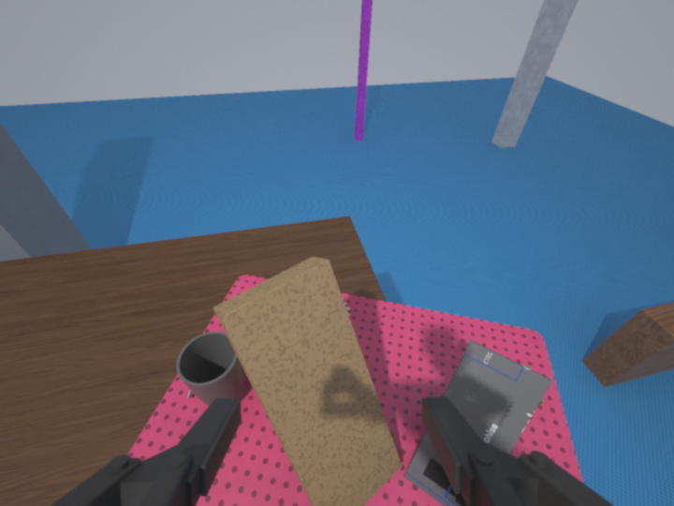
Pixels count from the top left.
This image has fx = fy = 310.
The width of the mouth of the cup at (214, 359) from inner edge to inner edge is 58 millimetres.
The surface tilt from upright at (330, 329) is 32 deg.
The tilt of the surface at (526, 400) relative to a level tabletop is 56 deg.
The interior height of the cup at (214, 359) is 86 millimetres.
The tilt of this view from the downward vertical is 46 deg.
